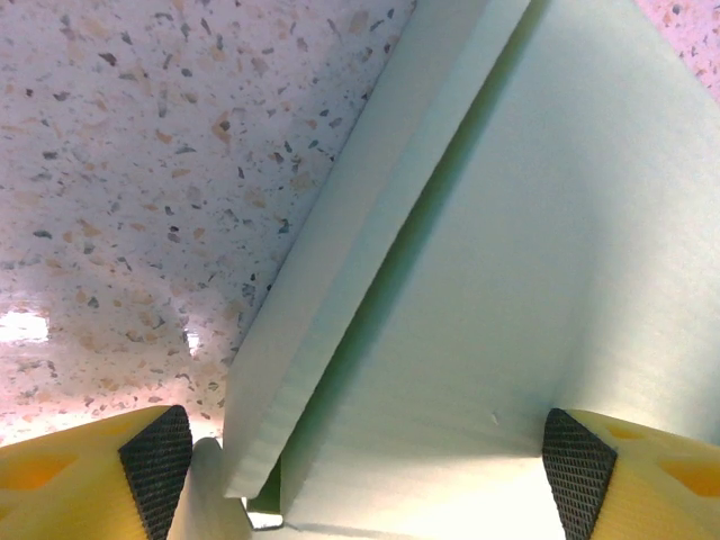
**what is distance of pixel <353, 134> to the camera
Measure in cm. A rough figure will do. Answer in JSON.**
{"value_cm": 10}

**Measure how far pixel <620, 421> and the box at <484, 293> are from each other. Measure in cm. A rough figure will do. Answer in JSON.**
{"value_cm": 4}

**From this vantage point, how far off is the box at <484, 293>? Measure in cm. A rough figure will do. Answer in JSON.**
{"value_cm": 8}

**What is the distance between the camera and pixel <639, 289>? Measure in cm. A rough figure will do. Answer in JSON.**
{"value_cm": 10}

